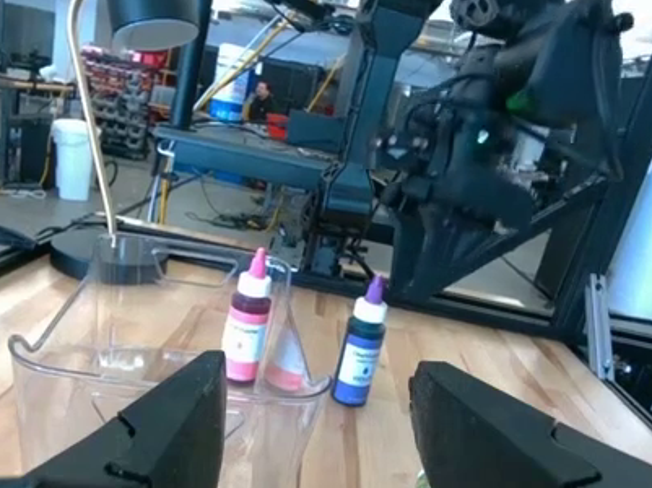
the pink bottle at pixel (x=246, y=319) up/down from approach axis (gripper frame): 0.119 m down
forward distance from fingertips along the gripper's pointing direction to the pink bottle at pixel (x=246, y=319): 0.302 m
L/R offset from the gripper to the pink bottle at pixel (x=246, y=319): 0.035 m left
